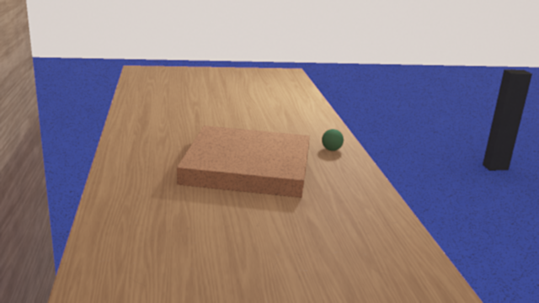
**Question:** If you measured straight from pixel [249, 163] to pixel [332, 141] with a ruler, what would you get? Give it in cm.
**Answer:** 20

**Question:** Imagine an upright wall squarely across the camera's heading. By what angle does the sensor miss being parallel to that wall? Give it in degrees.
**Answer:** 23

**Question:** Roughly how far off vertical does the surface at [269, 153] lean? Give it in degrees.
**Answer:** 90

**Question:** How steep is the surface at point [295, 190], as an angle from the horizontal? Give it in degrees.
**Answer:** 90

